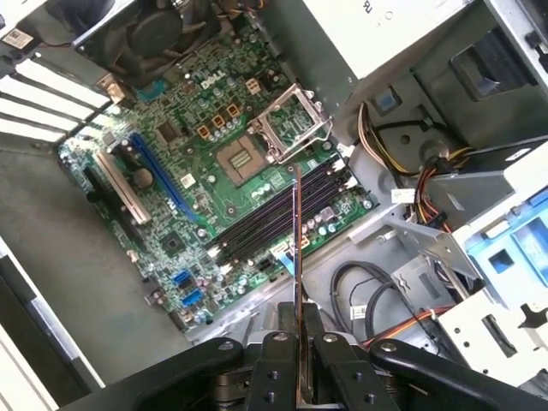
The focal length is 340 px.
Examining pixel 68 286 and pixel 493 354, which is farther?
pixel 68 286

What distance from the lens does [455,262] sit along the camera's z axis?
22.4 cm

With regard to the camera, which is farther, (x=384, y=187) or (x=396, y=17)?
(x=384, y=187)

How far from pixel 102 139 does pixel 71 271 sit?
5.79 inches

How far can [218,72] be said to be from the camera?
0.344 metres

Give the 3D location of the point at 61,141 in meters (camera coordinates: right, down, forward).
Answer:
(-0.228, -0.072, 0.358)

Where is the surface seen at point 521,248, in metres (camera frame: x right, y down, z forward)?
(0.137, 0.022, 0.186)

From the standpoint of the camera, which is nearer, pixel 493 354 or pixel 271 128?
pixel 493 354

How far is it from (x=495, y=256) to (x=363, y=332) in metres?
0.195

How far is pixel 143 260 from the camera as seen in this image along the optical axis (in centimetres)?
35.8

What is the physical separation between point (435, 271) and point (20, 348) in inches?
12.35

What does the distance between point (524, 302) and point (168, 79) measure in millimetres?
349

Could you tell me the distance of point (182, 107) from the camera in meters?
0.349

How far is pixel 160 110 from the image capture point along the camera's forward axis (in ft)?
1.151

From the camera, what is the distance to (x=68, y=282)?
269 mm

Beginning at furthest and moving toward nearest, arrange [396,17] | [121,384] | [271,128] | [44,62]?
[271,128]
[44,62]
[396,17]
[121,384]

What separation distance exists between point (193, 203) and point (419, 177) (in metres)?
0.220

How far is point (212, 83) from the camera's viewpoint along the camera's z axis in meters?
0.345

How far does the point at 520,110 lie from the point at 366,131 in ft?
0.422

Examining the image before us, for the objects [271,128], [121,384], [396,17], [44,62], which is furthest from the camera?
[271,128]

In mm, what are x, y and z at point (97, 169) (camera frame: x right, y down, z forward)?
(-188, -42, 356)

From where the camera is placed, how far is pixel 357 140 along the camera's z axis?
1.118 ft

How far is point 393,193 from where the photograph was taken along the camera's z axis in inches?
12.56
